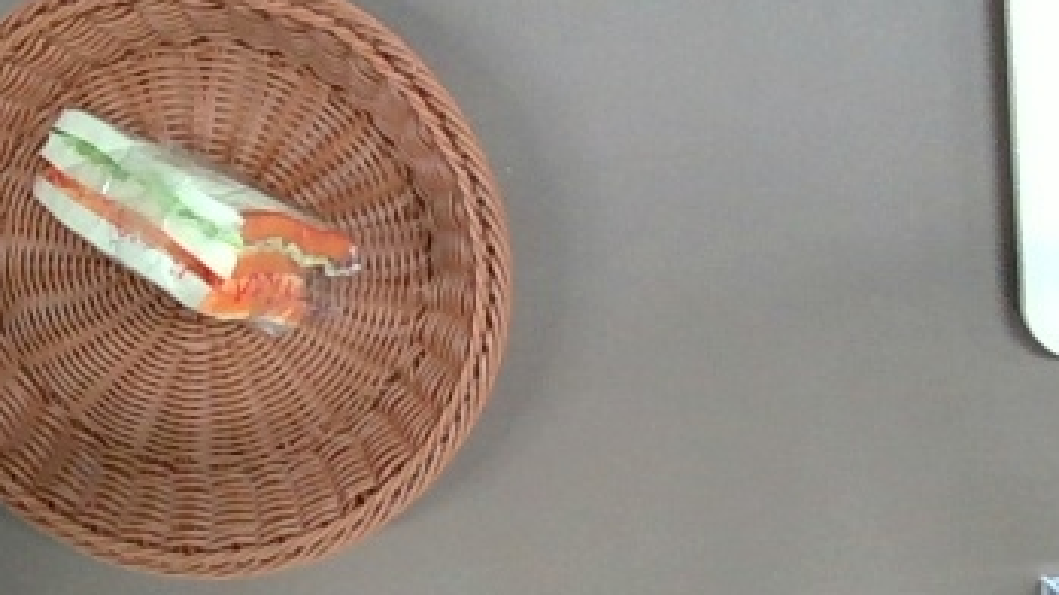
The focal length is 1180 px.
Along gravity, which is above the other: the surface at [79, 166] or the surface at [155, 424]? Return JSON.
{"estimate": "surface at [79, 166]"}
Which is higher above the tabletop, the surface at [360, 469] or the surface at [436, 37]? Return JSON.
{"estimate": "surface at [360, 469]"}
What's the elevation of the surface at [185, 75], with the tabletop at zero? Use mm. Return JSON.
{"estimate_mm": 15}
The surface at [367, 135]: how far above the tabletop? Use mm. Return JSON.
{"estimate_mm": 15}
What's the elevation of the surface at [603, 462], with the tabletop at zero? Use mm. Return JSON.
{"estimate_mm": 0}
